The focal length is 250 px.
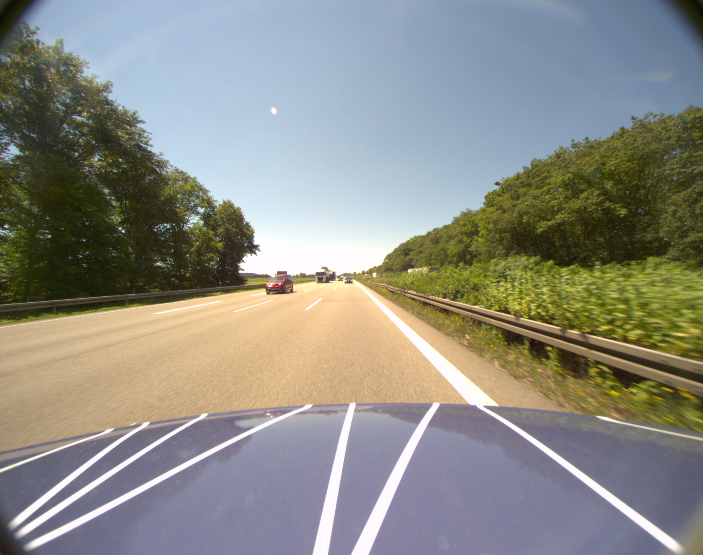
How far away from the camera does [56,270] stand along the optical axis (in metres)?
17.6

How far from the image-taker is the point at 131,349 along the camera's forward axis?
20.3 ft

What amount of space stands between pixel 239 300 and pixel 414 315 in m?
15.0

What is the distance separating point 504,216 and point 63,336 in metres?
54.1

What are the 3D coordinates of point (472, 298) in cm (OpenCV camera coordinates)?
(390, 59, 808)

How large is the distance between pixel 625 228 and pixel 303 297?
4576 centimetres

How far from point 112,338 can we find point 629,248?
161ft

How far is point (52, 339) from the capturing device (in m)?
7.64

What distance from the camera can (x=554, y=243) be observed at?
43.4 metres

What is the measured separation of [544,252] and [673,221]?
777 inches

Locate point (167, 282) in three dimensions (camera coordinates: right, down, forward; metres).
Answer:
(-21.62, 0.24, 28.73)

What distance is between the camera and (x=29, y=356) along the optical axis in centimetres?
584

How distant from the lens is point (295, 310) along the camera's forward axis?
12774 mm

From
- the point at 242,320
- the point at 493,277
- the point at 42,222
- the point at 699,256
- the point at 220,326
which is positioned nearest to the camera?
the point at 220,326

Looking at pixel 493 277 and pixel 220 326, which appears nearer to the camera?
pixel 220 326

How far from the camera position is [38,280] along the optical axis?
17.4 metres

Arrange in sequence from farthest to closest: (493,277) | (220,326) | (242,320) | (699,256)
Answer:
(493,277) > (699,256) > (242,320) > (220,326)

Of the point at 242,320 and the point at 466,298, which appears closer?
the point at 466,298

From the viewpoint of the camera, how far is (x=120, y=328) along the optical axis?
9.16 meters

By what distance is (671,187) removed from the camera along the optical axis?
26254 millimetres

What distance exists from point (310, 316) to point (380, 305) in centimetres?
432

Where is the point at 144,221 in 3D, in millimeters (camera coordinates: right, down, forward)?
(-21566, -6059, 25577)
